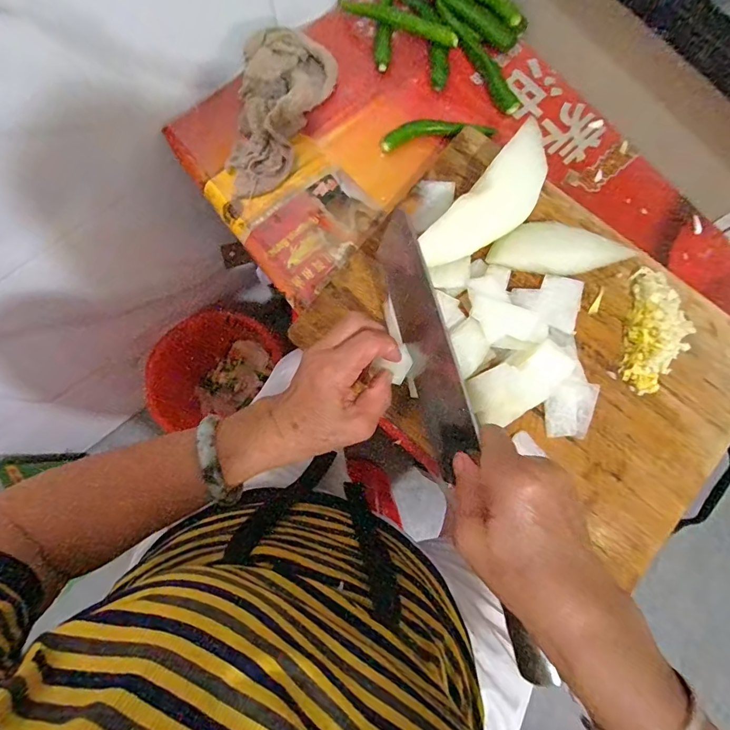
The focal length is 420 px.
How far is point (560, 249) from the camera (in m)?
0.396
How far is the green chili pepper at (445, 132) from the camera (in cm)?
45.8
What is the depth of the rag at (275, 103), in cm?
45.1
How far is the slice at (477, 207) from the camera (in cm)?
40.3
